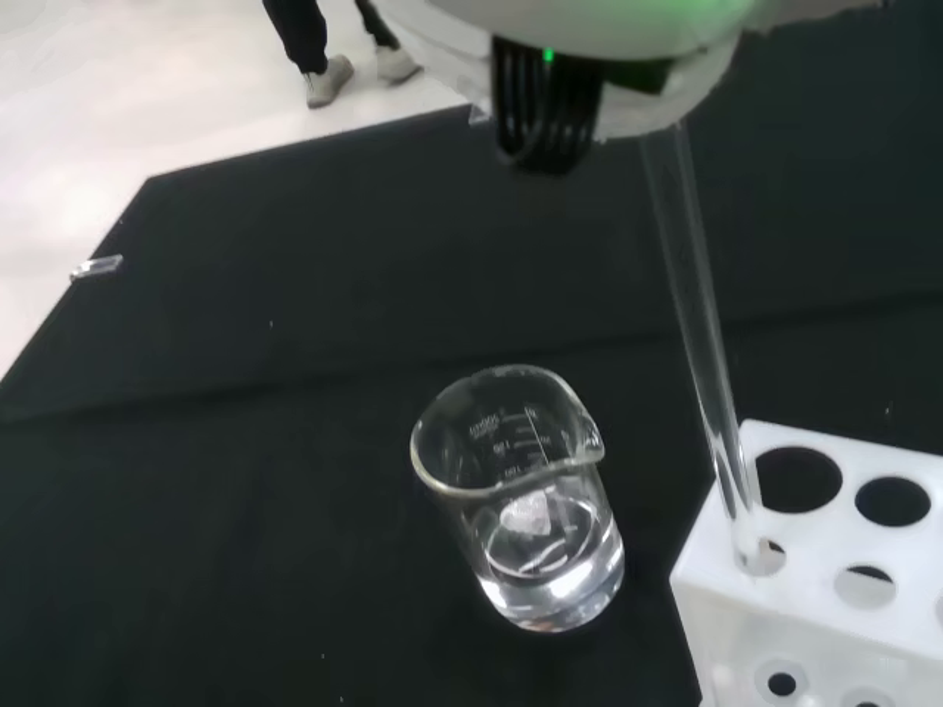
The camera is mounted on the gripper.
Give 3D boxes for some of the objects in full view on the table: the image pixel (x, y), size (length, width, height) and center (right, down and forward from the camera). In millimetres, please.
glass beaker: [510, 454], [67, 65, 98], [24, 63, 372] mm

